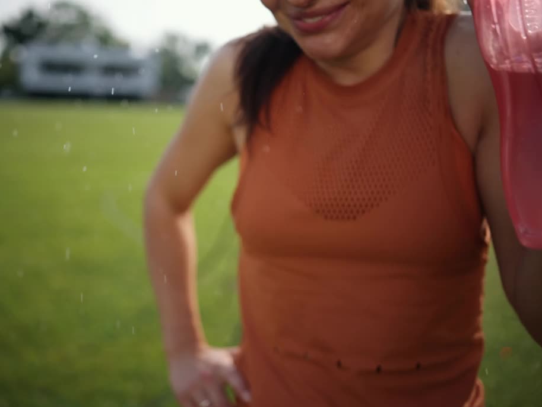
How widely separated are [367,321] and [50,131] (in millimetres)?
14542

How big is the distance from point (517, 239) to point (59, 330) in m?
2.49

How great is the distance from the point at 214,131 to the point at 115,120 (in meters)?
18.9

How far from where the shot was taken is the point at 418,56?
2.58 ft

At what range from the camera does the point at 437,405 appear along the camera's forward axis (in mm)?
794

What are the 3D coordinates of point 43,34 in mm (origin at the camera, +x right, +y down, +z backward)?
(-1047, -777, -2682)

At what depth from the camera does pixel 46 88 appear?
28295 millimetres

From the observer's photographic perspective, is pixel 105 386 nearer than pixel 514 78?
No

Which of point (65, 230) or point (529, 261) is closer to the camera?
point (529, 261)

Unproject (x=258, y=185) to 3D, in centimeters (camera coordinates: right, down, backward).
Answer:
(-2, -3, -85)

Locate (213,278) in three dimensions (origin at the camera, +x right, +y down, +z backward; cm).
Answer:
(-36, 47, -364)

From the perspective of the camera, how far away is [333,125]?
0.82 m

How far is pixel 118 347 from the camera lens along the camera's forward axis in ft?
8.55

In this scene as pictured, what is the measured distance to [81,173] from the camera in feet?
26.0

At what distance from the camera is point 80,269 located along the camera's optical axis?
376cm

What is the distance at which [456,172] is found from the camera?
0.74m

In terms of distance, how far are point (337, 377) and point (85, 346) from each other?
6.76 ft

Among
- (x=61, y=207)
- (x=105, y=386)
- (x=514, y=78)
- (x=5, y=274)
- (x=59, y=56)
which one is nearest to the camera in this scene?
(x=514, y=78)

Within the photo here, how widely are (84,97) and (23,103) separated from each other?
354cm

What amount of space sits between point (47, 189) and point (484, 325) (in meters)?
6.50

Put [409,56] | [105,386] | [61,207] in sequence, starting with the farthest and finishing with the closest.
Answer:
[61,207], [105,386], [409,56]

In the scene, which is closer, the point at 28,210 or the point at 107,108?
the point at 28,210

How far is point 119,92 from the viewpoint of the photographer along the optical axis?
31.2m
